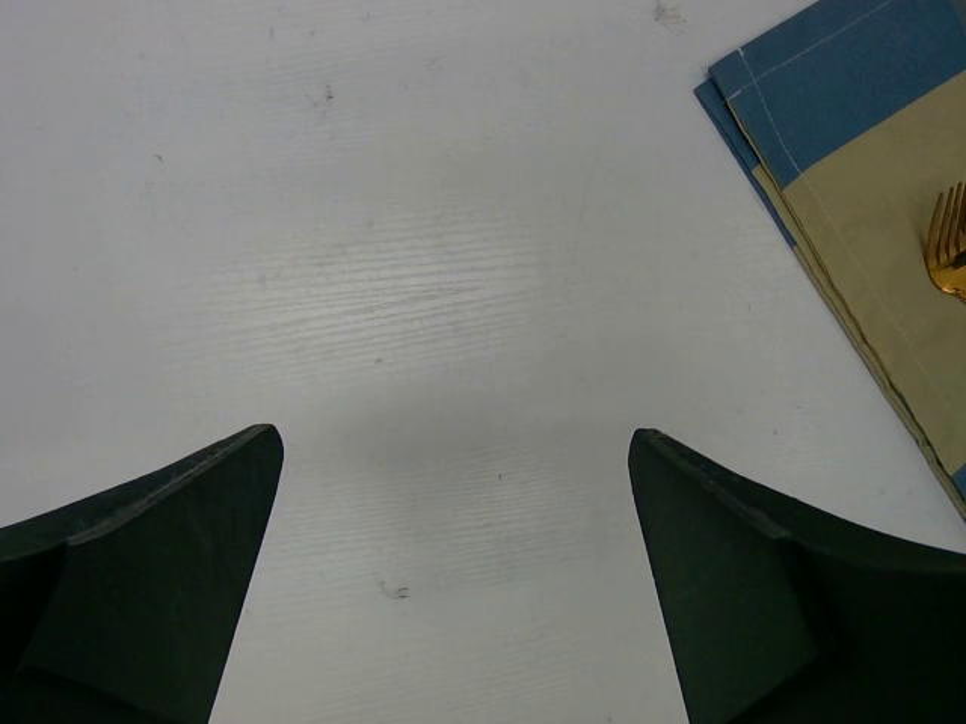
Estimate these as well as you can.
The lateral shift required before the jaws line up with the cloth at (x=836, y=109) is 8 inches to the right.
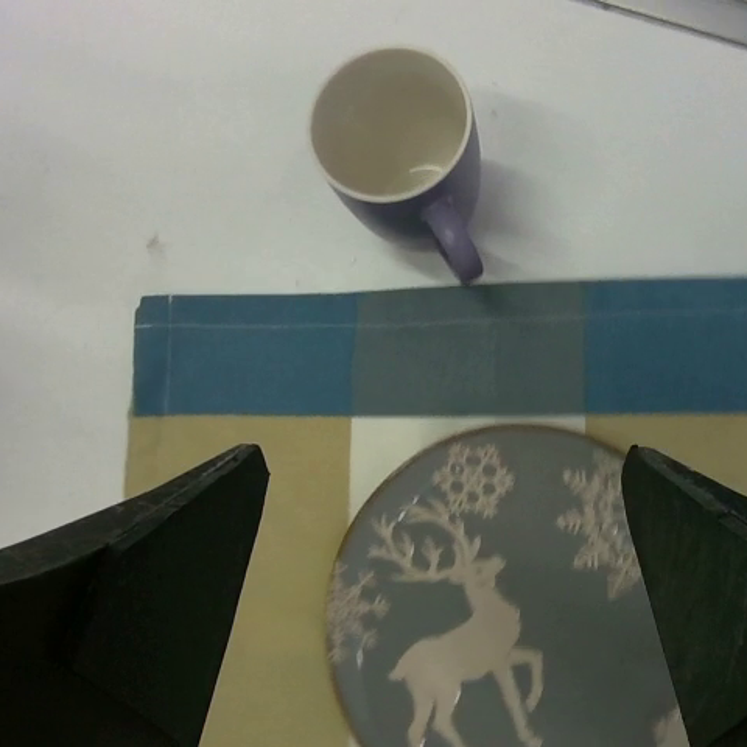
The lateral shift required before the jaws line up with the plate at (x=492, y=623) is 1 inch to the right.
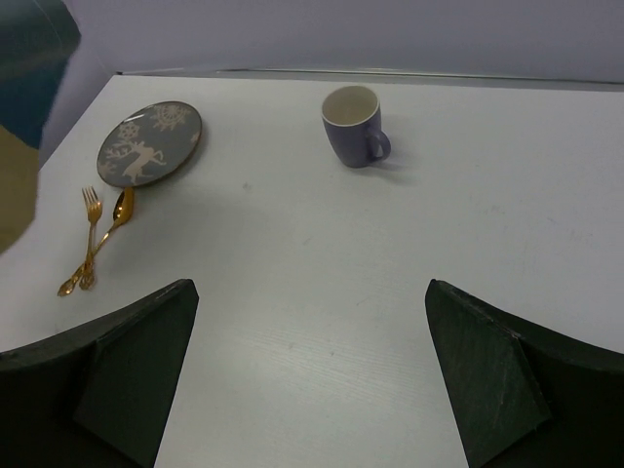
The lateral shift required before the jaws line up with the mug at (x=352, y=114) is 2 inches to the right.
